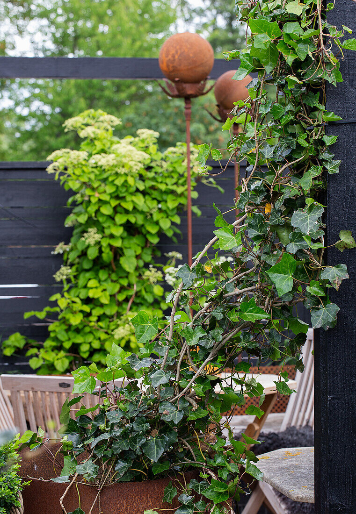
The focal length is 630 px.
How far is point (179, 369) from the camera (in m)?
1.468
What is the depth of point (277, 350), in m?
1.480
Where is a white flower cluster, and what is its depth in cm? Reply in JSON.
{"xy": [91, 122], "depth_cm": 284.1}
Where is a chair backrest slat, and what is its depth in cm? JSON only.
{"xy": [304, 391], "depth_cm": 253.2}
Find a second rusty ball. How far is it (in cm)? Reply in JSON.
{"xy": [230, 89], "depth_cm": 264.5}
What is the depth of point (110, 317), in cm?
285.8
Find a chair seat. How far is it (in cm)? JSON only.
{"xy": [290, 472], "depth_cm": 180.0}
